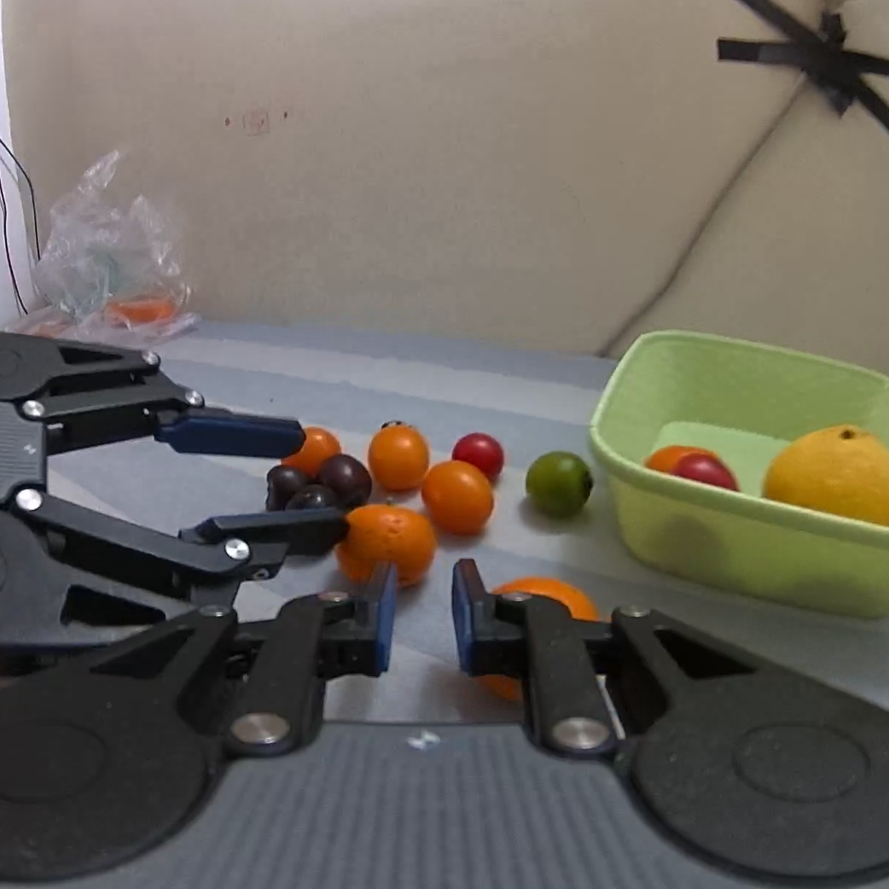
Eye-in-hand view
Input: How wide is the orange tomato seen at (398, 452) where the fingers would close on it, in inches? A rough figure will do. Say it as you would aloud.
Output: one inch
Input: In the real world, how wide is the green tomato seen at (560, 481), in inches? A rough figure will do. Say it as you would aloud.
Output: one inch
